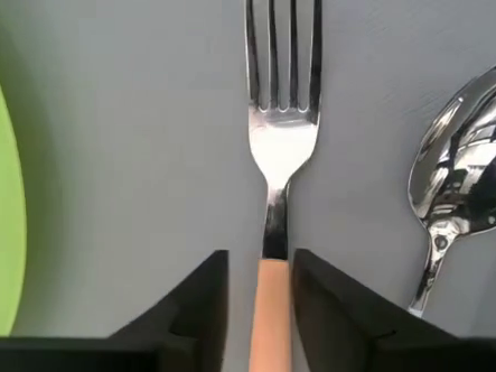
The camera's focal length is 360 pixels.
Seen from the camera, in which direction would pushing the spoon at pixel (490,123) sideways never bring it nearer to the fork at pixel (281,123): right or left?
Answer: right
Taking horizontal pixel position as a number rising toward the right, does the fork at pixel (281,123) score lower than the spoon at pixel (490,123)?
Answer: yes
